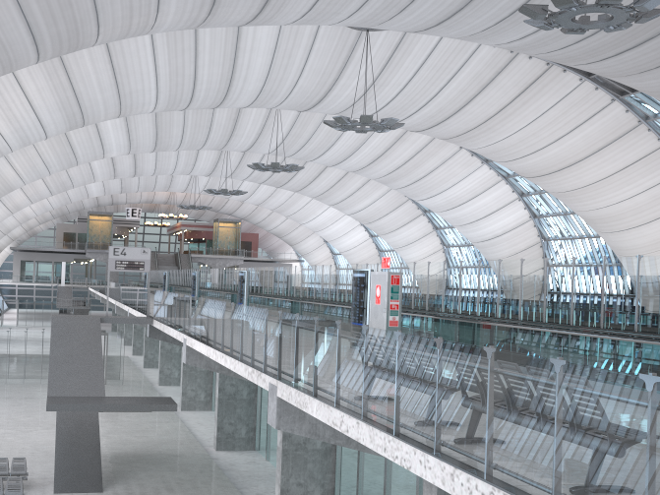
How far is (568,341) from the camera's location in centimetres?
1435

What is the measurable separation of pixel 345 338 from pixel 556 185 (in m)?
48.6

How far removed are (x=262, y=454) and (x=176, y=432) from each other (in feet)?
16.9

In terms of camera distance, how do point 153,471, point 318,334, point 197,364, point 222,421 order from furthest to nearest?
1. point 222,421
2. point 153,471
3. point 197,364
4. point 318,334

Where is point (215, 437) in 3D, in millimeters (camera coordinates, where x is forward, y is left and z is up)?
(33233, 4398, -7319)

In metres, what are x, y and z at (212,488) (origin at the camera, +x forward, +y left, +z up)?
(26.69, 3.63, -7.48)

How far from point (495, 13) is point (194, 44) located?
16036mm

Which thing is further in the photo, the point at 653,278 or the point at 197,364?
the point at 197,364

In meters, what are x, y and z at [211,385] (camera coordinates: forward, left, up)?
(43.15, 5.90, -6.88)

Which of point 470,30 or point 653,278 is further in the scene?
point 470,30

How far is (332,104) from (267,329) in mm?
38417

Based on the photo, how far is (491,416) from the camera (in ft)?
22.6

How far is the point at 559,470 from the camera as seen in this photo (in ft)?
19.5

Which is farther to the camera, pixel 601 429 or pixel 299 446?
pixel 299 446

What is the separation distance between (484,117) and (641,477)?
47.6 m

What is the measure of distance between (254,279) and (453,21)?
1649cm

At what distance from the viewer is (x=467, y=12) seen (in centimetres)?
3359

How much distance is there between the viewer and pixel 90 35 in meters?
29.9

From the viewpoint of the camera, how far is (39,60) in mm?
30616

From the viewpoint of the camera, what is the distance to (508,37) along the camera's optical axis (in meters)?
36.6

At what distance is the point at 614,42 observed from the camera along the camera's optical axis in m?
35.3

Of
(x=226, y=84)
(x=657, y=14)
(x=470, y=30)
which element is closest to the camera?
(x=657, y=14)

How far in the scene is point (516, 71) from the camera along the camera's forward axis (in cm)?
4760
